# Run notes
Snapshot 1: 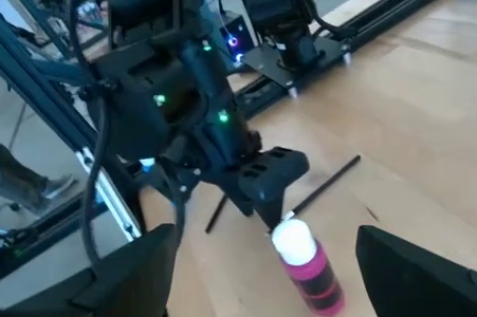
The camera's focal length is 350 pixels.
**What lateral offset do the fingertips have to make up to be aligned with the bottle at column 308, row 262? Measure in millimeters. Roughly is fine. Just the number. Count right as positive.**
+40

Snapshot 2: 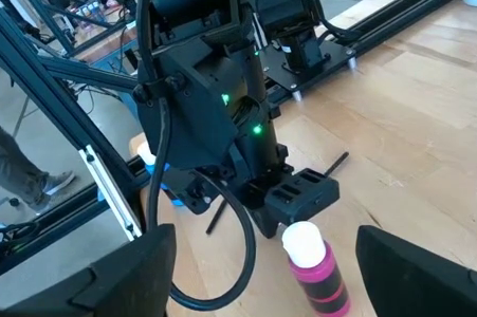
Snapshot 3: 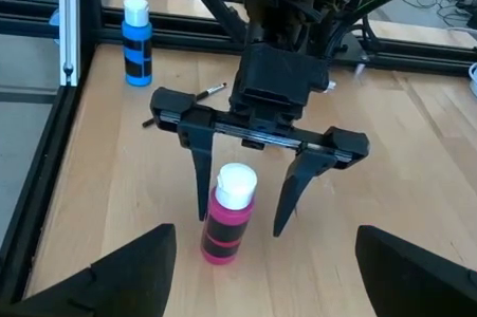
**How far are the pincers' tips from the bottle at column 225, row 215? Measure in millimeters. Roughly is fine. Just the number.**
138

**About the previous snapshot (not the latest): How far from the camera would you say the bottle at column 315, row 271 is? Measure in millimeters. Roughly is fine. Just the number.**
247

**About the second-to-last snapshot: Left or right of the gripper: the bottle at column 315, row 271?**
right

